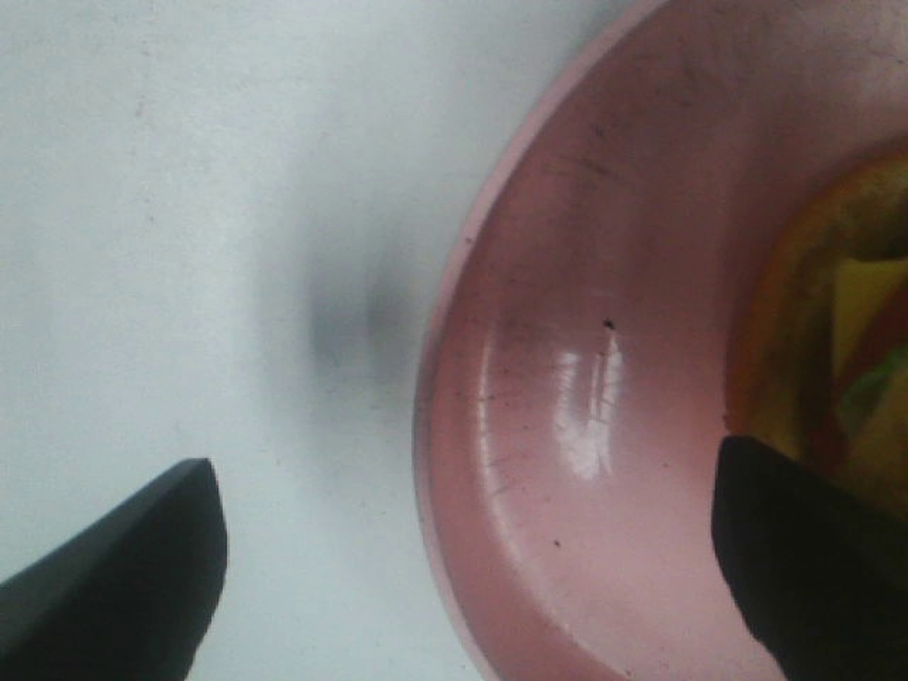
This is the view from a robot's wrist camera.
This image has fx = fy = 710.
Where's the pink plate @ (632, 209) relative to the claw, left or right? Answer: right
